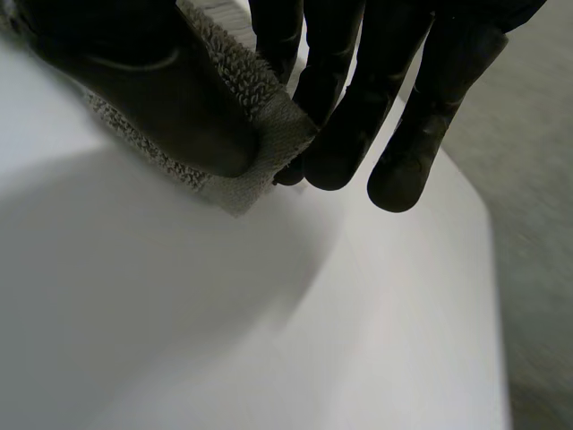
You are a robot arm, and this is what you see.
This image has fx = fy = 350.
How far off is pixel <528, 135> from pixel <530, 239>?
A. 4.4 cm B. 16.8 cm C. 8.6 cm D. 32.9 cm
B
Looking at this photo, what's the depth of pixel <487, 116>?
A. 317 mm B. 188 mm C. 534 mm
C
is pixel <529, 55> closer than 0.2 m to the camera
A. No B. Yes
A
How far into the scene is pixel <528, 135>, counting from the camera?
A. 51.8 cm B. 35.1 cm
A
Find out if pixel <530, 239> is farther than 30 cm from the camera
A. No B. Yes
B
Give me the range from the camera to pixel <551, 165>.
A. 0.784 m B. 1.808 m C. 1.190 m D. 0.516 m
D
